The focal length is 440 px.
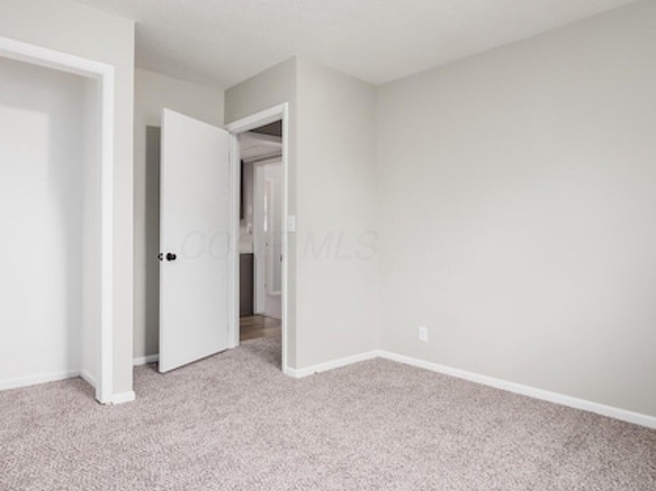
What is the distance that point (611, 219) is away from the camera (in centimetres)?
285

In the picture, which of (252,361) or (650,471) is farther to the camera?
(252,361)

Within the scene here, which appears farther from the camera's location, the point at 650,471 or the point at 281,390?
the point at 281,390

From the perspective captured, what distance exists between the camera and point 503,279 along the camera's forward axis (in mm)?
3320

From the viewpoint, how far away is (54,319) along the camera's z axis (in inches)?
119

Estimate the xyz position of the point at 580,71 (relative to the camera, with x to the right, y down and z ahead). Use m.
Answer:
(1.56, -1.10, 2.95)

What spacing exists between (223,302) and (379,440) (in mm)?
2070

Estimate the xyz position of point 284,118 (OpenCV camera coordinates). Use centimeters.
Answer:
(-36, -101, 344)

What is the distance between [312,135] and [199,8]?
1217 mm

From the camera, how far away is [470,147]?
347 cm

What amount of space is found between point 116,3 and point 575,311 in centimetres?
343

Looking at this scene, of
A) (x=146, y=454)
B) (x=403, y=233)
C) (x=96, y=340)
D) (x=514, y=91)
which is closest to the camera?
(x=146, y=454)

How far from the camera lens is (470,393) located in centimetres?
317

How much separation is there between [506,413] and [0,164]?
3674 millimetres

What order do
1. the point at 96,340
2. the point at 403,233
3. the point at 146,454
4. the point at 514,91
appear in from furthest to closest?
1. the point at 403,233
2. the point at 514,91
3. the point at 96,340
4. the point at 146,454

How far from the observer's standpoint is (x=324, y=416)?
2616mm

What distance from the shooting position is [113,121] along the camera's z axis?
8.56 ft

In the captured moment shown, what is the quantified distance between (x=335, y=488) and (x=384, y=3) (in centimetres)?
260

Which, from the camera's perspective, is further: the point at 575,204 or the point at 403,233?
the point at 403,233

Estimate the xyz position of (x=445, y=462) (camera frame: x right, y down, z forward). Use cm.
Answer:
(54, 102, 215)

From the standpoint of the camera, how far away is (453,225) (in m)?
3.58

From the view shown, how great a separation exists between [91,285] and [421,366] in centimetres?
265

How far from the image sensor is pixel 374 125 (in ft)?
13.3
